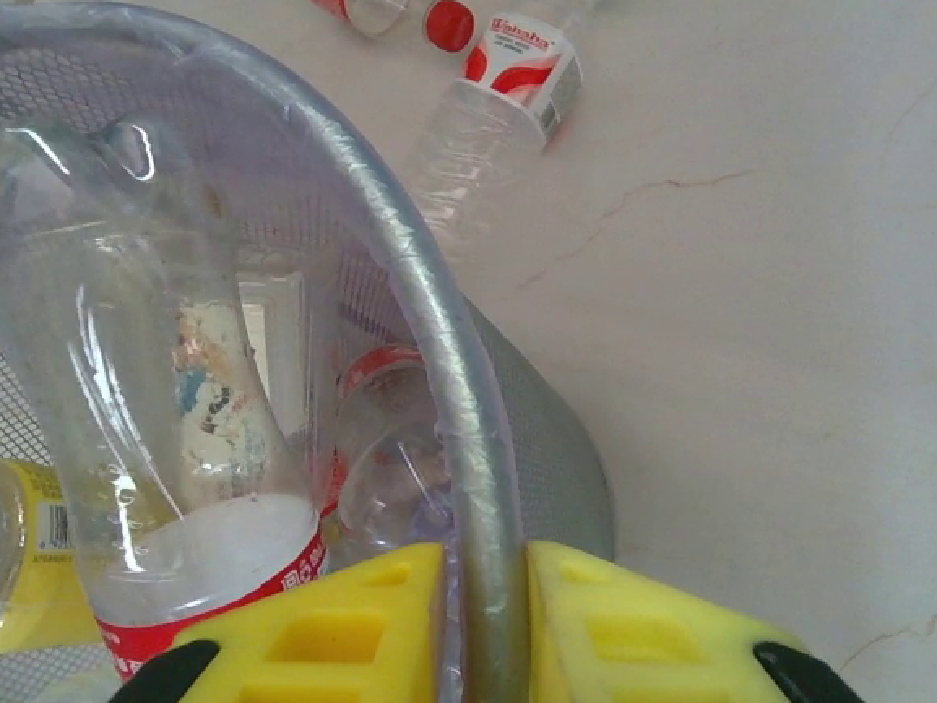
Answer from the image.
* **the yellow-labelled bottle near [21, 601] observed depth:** 21.4 centimeters
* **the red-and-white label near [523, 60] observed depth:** 35.6 centimeters
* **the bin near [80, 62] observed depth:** 14.5 centimeters
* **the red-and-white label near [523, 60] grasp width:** 6.5 centimeters
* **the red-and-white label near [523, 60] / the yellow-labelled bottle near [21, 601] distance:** 33.6 centimeters
